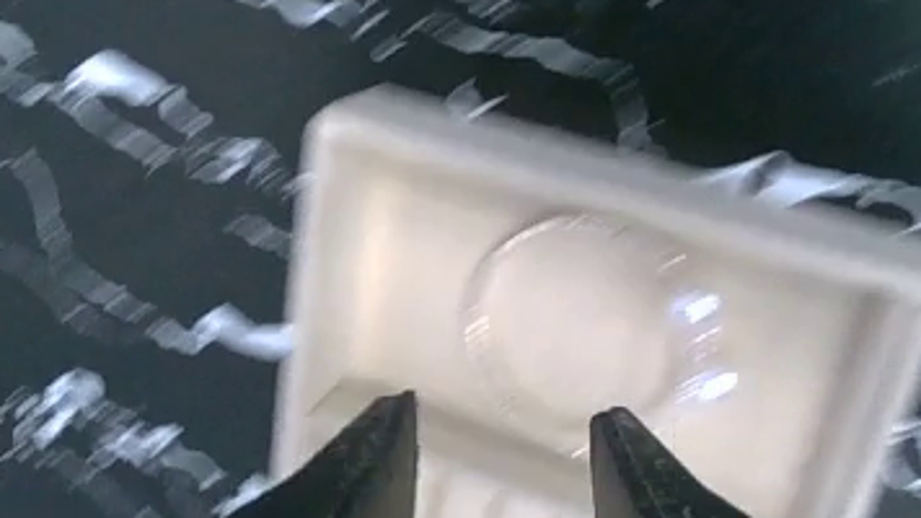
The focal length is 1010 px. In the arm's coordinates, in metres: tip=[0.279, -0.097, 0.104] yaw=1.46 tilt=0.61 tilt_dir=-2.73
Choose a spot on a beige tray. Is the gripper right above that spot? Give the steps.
Beige tray: pixel (860, 350)
Where the gripper would land: (634, 263)
Offset right in the picture ≈ 0.051 m
Offset up in the picture ≈ -0.014 m
Picture right, in the arm's axes = (cos(yaw), sin(yaw)) = (cos(1.46), sin(1.46)) = (0.111, 0.994)
Picture up, in the arm's axes = (-sin(yaw), cos(yaw)) = (-0.994, 0.111)
Move = offset right × picture right + offset up × picture up = 0.051 × (0.111, 0.994) + (-0.014) × (-0.994, 0.111) = (0.020, 0.049) m
Target = tip + move = (0.279, -0.097) + (0.020, 0.049) = (0.299, -0.048) m
Length of the move = √(0.020² + 0.049²) = 0.053 m
Lined up (within 0.02 m)? 0.053 ≥ 0.02, so no
